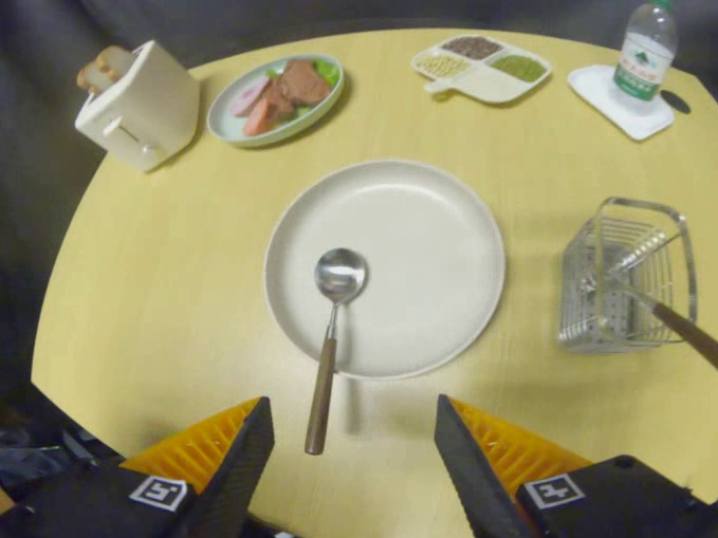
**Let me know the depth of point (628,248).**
9.2 in

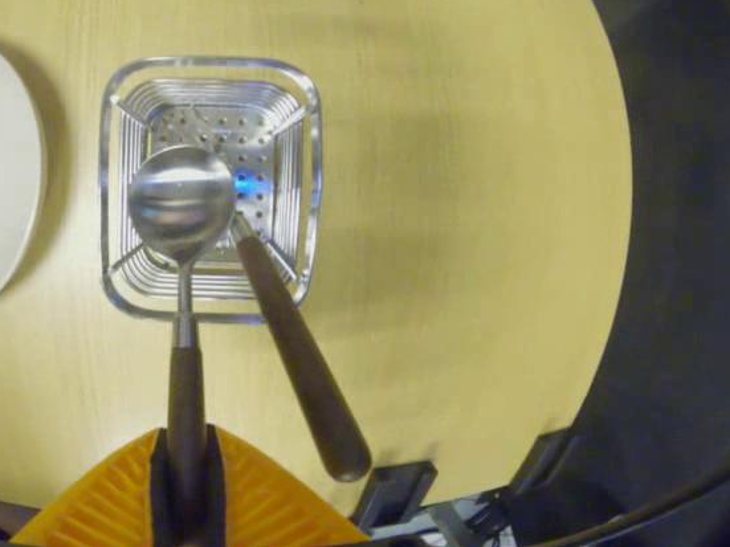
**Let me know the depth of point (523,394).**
14.0 in

